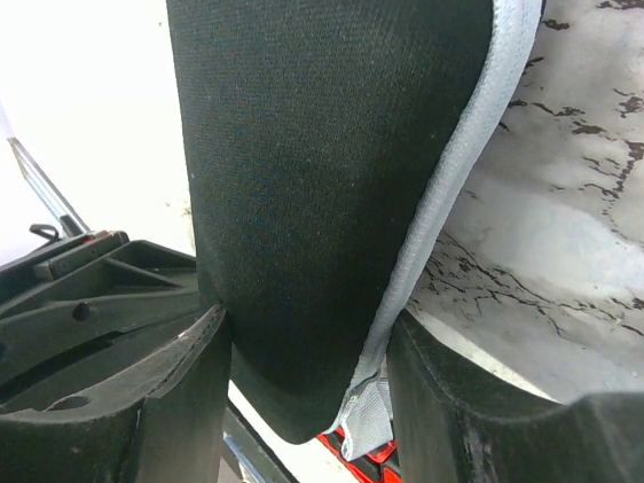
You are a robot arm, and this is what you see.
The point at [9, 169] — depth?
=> around 28 inches
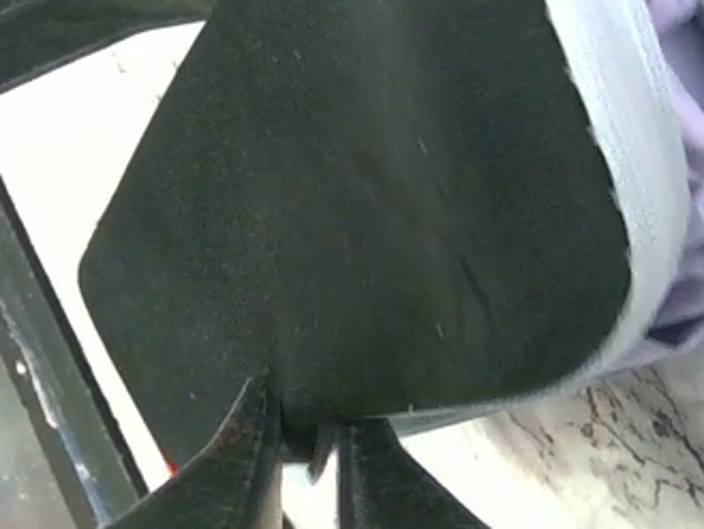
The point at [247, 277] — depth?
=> around 6 inches
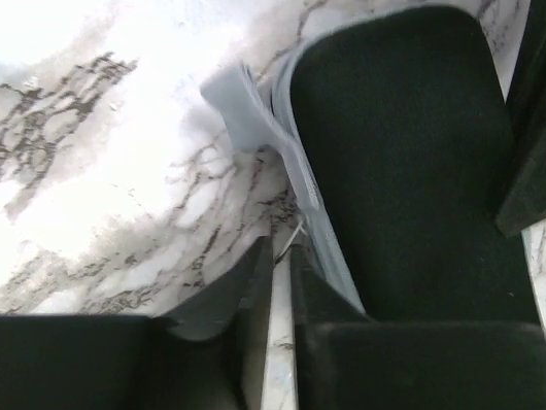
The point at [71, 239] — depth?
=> around 6 inches
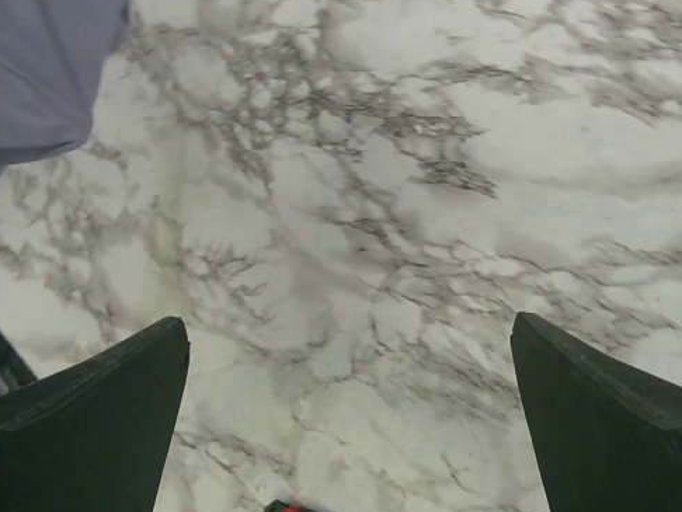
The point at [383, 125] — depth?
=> around 19 inches
